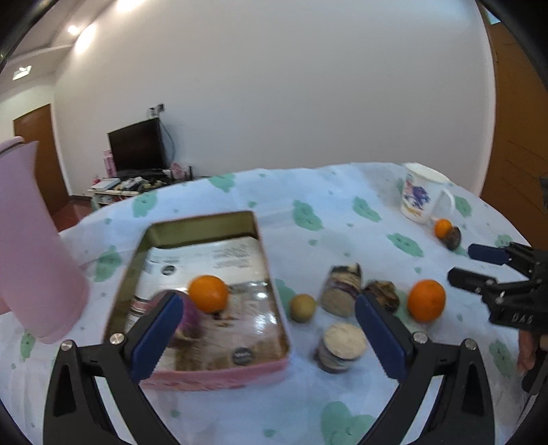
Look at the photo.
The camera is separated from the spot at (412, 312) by 168 mm.
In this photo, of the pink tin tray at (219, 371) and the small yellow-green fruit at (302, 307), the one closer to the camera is the pink tin tray.
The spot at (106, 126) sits 1559 mm from the camera.
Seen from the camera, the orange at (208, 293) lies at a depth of 182 mm.
